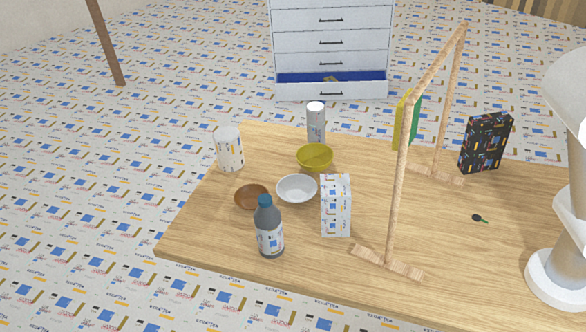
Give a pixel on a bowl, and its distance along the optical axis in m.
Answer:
[314,157], 1.237 m

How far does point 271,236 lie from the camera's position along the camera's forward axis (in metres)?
0.938

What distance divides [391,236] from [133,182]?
1764 mm

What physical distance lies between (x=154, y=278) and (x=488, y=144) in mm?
1410

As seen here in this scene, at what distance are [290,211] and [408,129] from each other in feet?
1.518

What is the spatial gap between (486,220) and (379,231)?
0.255 meters

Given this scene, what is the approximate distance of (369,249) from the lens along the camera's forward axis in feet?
3.213

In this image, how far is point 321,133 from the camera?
48.58 inches

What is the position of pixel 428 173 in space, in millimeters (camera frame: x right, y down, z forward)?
(354, 19, 1154)

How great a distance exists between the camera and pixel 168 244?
3.404 ft

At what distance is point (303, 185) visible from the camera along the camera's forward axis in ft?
3.792

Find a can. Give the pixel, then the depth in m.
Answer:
(228,149), 1.160 m

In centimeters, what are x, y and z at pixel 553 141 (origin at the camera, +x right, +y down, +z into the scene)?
(140.5, -13.2, 237.1)

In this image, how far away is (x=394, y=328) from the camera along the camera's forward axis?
5.323 feet

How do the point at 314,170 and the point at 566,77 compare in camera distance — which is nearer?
the point at 566,77

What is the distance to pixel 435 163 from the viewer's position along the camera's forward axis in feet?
3.694

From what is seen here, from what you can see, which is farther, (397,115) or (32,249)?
(32,249)

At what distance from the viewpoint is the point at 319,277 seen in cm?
94.5

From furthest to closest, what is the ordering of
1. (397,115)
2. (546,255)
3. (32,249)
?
(32,249), (546,255), (397,115)

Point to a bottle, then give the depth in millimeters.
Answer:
(269, 227), 920 millimeters
